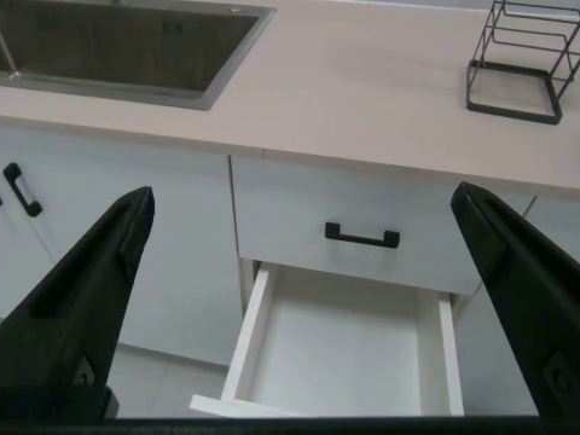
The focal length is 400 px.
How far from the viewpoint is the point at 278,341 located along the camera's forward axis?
73.9 centimetres

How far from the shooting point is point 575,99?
1.969 feet

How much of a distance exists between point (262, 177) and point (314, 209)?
0.086 metres

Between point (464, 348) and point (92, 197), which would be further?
point (464, 348)

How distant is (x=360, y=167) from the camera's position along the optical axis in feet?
1.544

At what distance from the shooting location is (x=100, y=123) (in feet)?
1.659

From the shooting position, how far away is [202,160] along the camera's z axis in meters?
0.518

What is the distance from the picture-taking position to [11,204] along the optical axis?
2.181ft

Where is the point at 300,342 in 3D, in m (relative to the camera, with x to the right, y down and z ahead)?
(0.019, 0.234, 0.739)

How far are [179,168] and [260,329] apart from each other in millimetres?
318

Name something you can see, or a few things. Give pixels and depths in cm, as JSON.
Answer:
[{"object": "pulled-out drawer", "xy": [340, 351], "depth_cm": 73.2}]

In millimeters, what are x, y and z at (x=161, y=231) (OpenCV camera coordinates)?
(-208, 23, 636)

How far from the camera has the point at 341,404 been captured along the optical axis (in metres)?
0.671

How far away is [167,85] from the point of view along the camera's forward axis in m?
0.944

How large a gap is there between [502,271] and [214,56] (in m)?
0.879

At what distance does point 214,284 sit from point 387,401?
0.360 metres

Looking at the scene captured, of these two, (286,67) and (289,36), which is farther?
(289,36)

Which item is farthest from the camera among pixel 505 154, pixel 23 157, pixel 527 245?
pixel 23 157
